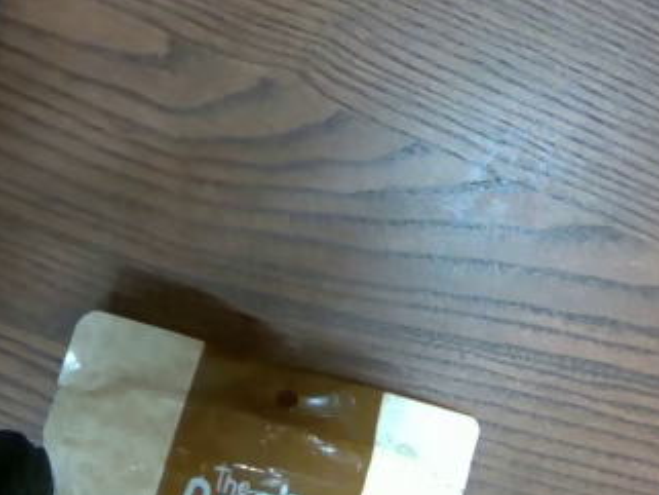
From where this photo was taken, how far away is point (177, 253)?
25.3 centimeters

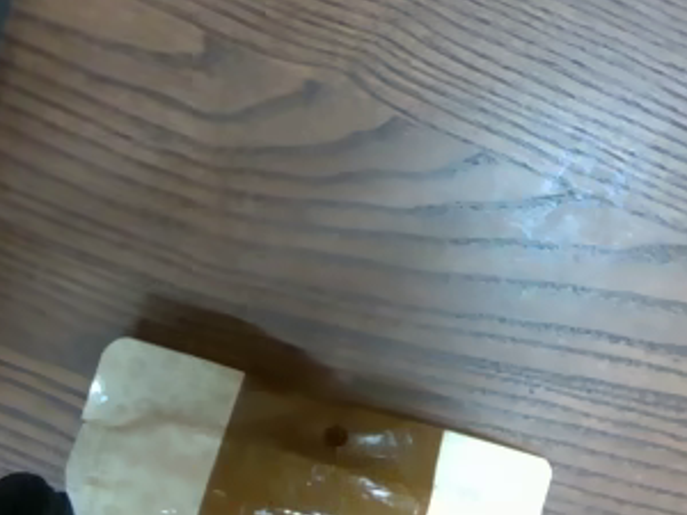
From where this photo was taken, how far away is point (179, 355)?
24.1 centimeters

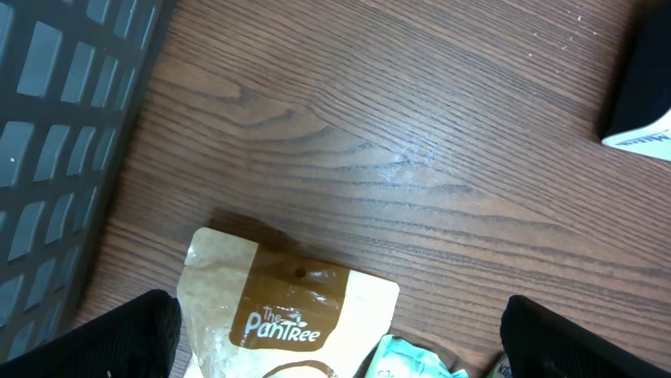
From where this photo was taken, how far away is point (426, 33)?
24.6 centimeters

